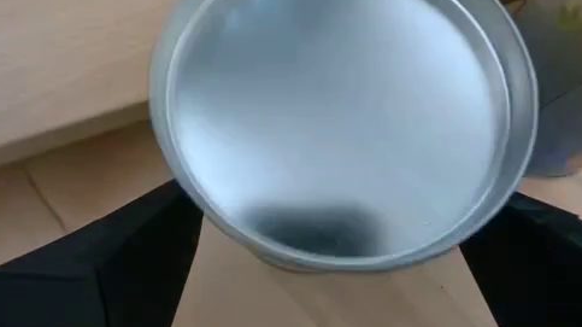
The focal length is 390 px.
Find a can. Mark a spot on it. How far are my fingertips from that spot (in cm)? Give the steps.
Where the fingertips would meet: at (331, 184), depth ≈ 10.9 cm
Can: at (341, 89), depth ≈ 8.2 cm
Forward = object depth - fingertip depth = 8.2 - 10.9 = -2.7 cm
Right of the fingertips ≈ -0.1 cm
Down from the fingertips ≈ -2.4 cm
Distance = √(forward² + right² + down²) = √((-2.7)² + (-0.1)² + (-2.4)²) = 3.6 cm
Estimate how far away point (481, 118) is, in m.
0.081
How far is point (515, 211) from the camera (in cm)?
8.0
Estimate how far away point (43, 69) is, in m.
0.131
